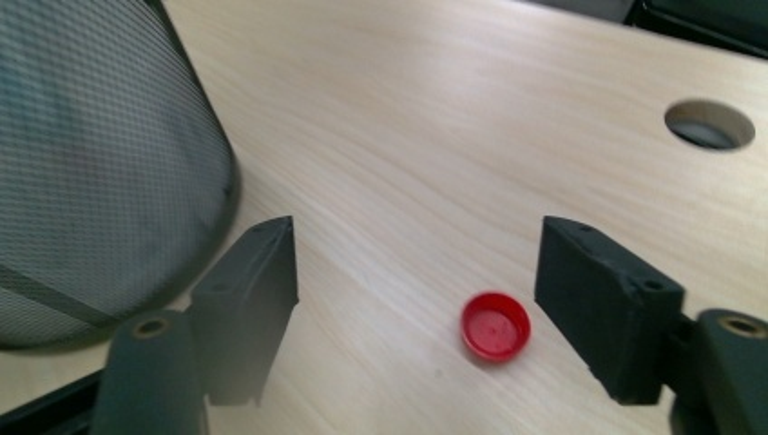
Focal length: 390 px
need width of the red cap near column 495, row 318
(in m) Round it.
Looks like 0.03 m.

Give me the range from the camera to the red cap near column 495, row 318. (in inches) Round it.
The camera is 8 in from the red cap near column 495, row 318.

